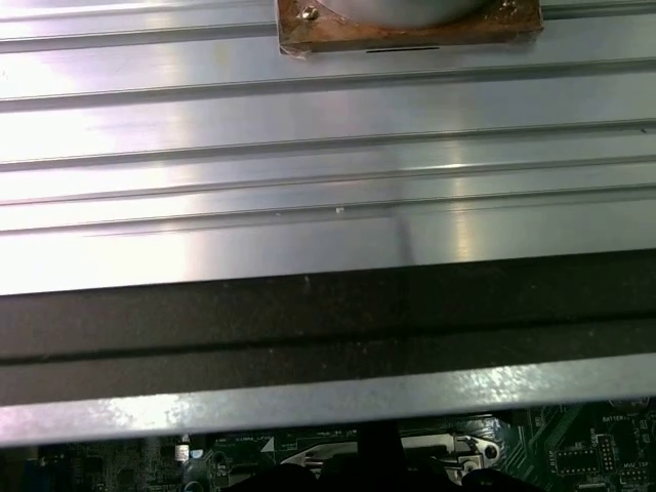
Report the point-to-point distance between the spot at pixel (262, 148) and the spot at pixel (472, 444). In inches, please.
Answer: 7.5
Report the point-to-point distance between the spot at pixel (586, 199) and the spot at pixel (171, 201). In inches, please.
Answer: 9.7
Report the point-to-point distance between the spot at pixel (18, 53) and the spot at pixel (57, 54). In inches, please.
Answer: 0.9
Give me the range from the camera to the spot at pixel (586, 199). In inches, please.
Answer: 9.5
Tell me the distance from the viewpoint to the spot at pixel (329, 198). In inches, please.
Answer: 9.3
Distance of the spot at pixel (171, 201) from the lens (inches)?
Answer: 9.3
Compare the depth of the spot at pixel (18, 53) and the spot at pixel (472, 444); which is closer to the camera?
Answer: spot at pixel (472, 444)
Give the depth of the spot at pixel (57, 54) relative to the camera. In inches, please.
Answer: 9.6
